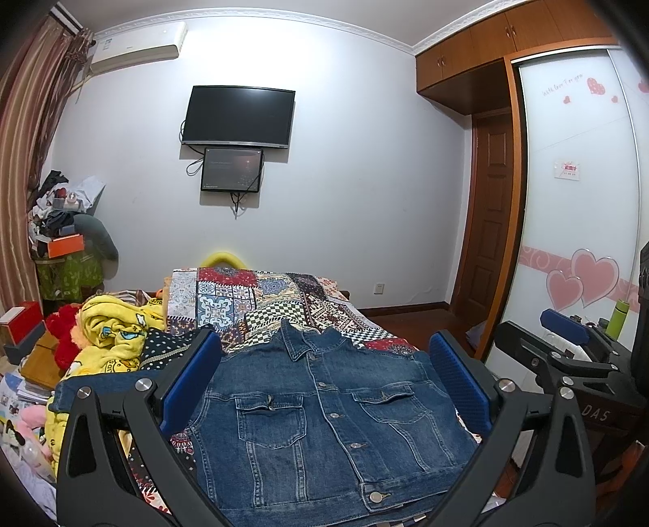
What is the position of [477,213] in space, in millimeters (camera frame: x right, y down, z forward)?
(1441, -464, 2018)

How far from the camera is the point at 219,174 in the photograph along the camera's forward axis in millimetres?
1428

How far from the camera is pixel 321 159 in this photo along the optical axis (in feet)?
5.526

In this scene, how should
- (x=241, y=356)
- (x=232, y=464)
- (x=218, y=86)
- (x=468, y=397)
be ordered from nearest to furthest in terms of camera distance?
1. (x=468, y=397)
2. (x=232, y=464)
3. (x=241, y=356)
4. (x=218, y=86)

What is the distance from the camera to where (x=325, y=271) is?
6.304 ft

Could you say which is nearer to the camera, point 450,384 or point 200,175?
point 450,384

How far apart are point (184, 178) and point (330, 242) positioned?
1.159m

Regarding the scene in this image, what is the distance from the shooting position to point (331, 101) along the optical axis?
1.585 m

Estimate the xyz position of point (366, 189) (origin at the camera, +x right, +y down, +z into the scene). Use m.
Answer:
(0.320, -0.559, 1.851)

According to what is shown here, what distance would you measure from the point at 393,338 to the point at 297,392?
41.7 cm

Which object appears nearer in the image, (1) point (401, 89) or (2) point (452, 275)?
(1) point (401, 89)

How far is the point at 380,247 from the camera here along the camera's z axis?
202.0 centimetres

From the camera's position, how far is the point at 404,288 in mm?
2217

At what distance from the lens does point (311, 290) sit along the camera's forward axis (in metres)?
1.006

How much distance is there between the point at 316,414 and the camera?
0.381 metres

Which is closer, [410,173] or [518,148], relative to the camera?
[518,148]

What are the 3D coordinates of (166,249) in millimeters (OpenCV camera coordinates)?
(-1106, -85, 1497)

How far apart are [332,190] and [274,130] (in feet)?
1.969

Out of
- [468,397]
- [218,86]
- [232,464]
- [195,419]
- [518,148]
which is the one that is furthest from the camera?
[218,86]

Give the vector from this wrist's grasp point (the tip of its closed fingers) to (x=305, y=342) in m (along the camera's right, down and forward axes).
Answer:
(-0.050, 0.172, 0.484)

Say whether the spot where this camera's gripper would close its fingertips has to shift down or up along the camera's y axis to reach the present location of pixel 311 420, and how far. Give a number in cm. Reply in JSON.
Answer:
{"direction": "down", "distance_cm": 23.3}

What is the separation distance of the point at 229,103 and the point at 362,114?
0.994 m

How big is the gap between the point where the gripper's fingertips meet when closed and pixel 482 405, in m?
0.088

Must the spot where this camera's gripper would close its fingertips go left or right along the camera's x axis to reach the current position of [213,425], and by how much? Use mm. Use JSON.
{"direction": "left", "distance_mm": 190}

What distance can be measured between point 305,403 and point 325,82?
1.965 meters

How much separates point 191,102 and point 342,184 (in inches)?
49.36

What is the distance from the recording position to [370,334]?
0.798m
